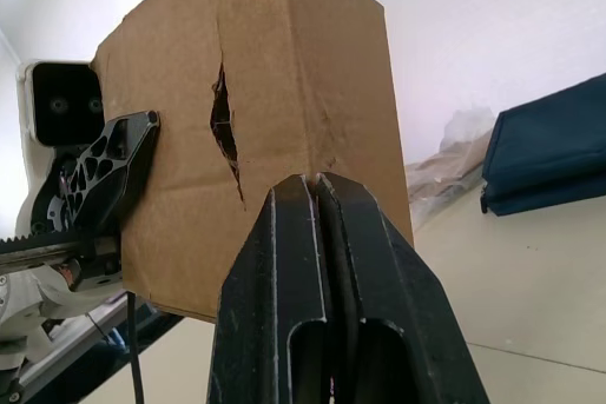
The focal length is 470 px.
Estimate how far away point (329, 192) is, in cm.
9.0
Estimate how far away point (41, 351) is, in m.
0.274
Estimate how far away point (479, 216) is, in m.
0.540
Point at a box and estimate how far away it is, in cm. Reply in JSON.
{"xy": [255, 51], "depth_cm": 11.0}
